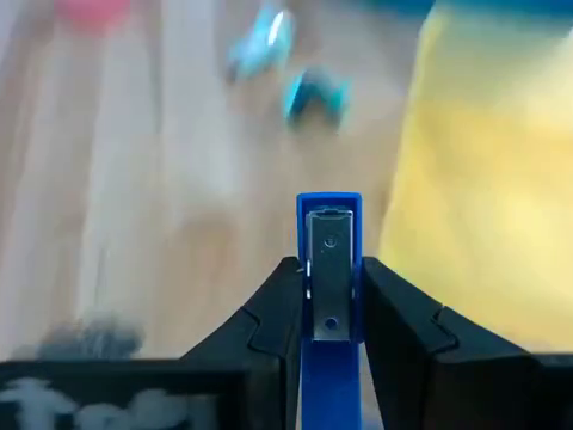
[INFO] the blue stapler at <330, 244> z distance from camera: 10 cm
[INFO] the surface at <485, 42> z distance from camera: 24 cm
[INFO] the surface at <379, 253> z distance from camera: 23 cm
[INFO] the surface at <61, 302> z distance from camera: 21 cm
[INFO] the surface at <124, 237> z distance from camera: 23 cm
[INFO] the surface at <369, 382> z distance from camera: 19 cm
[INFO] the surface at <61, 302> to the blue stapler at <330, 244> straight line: 18 cm
